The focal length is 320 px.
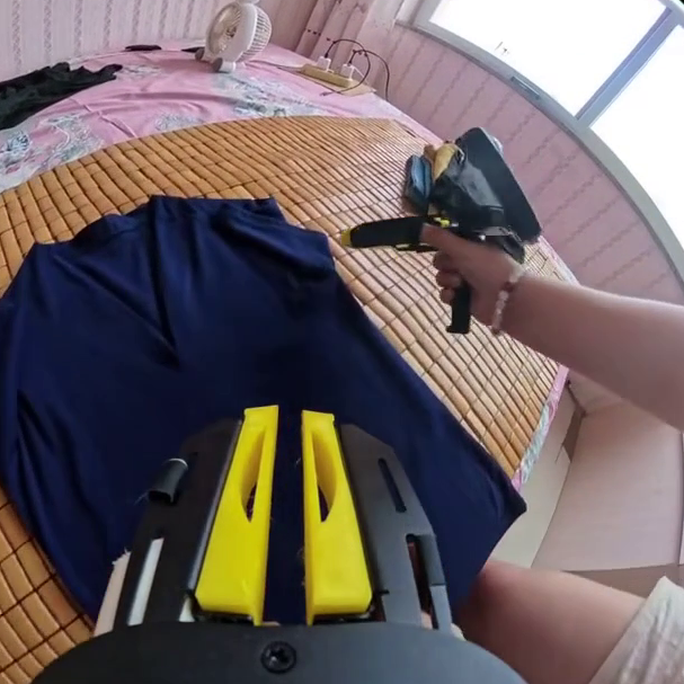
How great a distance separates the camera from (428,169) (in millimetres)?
715

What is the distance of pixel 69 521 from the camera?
0.587ft

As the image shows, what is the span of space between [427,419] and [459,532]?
5.91 inches

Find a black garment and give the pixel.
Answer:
(6,99)

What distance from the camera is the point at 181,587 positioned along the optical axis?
0.047m

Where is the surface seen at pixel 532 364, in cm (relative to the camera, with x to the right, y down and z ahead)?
(38.7, 2.9, 59.1)

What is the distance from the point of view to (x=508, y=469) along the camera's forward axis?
43.0 cm

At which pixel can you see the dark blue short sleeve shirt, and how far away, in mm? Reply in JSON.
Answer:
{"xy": [197, 353], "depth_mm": 316}

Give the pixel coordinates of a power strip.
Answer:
(332, 77)

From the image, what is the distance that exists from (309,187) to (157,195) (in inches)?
10.83

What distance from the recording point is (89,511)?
0.193 meters

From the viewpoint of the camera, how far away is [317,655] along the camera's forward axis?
3.6 centimetres

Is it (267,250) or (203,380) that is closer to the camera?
(203,380)

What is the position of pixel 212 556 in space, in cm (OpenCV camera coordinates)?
(-2.9, 4.8, 5.6)

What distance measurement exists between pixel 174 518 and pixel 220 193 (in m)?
0.525

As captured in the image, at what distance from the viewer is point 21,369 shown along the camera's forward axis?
8.47 inches

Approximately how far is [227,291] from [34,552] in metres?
0.355

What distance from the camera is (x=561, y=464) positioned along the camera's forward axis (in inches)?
55.02

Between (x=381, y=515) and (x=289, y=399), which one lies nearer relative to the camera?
(x=381, y=515)

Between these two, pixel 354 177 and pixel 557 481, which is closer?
pixel 354 177

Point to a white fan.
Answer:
(239,25)
